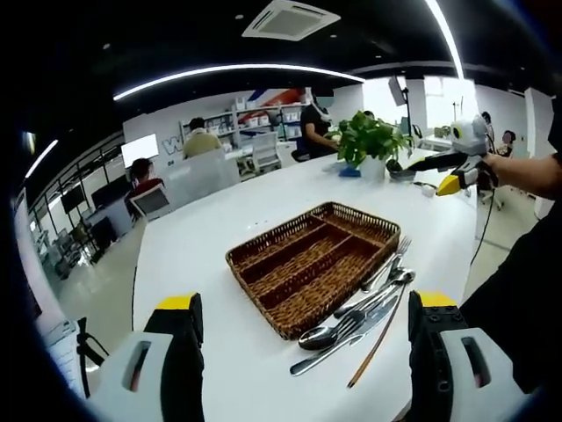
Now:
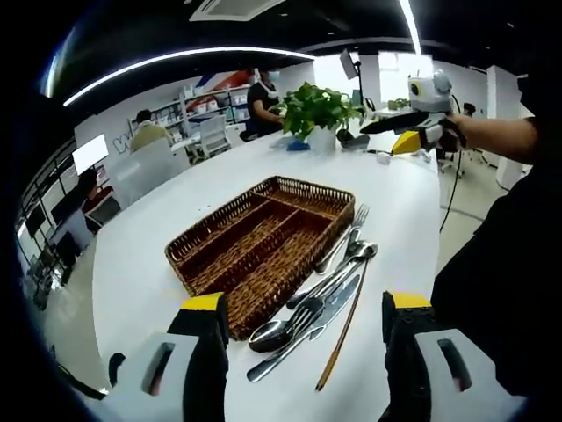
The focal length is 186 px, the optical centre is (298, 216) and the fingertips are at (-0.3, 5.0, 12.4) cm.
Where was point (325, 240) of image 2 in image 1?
[372, 264]
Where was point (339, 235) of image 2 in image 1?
[384, 261]
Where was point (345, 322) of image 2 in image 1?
[381, 333]
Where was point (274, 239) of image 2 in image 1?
[328, 259]
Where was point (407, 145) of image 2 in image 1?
[449, 188]
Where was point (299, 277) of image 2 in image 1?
[347, 292]
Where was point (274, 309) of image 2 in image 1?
[323, 317]
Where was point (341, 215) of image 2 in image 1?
[387, 244]
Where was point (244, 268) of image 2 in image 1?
[301, 280]
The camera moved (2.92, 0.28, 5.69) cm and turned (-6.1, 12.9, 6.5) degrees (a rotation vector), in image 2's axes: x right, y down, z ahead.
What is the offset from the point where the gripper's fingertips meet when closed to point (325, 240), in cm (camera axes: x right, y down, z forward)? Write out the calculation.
Match in image 1: (372, 264)
Lens distortion: small
With the camera's turn undone = (372, 264) rotated by (6.1, -12.9, -6.5) degrees = (329, 235)
Parallax in y = 235 - 240 = -5 px, too small to triangulate
Depth ≈ 31.0 cm
Right of the camera = (x - centre x) × depth / focal length = (325 - 298) × 31.0 / 186 = 4.5 cm
Down from the camera = (y - centre y) × depth / focal length = (240 - 216) × 31.0 / 186 = 4.0 cm
Offset = (right, down, depth) - fingertips = (4.5, 4.0, 31.0) - (-0.3, 5.0, 12.4) = (4.8, -1.0, 18.6) cm
Between the fingers? no
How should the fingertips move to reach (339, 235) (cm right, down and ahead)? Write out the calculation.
Match in image 1: (384, 261)
Lens distortion: small
With the camera's turn undone = (384, 261) rotated by (6.1, -12.9, -6.5) degrees = (339, 231)
Parallax in y = 231 - 235 = -4 px, too small to triangulate
Depth ≈ 35.2 cm
Right of the camera ≈ 8.0 cm
Down from the camera ≈ 3.7 cm
Offset = (right, down, depth) - fingertips = (8.0, 3.7, 35.2) - (-0.3, 5.0, 12.4) = (8.3, -1.3, 22.8) cm
Between the fingers? no
